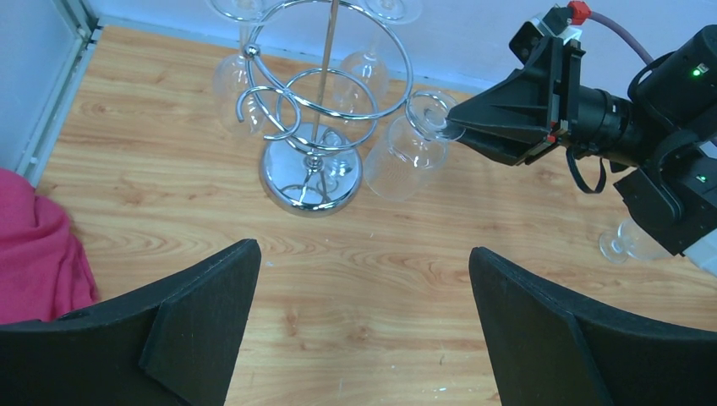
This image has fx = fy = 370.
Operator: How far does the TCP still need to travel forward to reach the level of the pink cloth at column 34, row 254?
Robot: 11.4 centimetres.
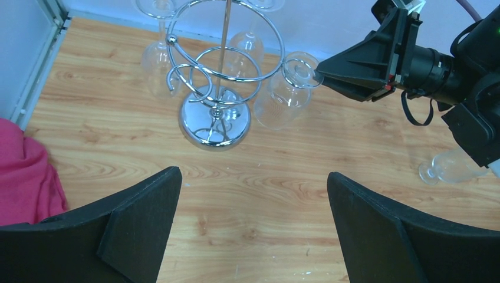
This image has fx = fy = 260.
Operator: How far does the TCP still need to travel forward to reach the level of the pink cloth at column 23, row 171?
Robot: 12.2 centimetres.
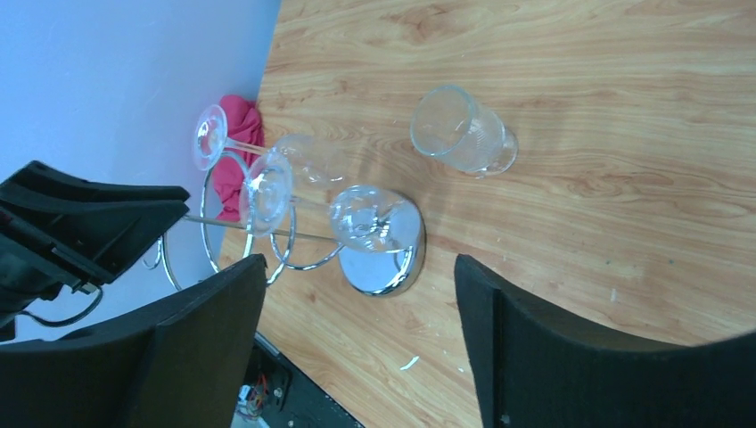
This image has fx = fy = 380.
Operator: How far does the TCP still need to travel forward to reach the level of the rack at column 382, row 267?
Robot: 18.1 centimetres.
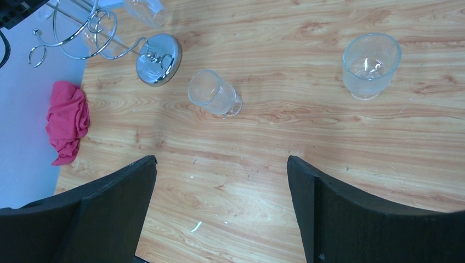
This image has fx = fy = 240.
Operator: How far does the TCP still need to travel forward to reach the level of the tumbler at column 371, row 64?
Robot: 22.7 centimetres.
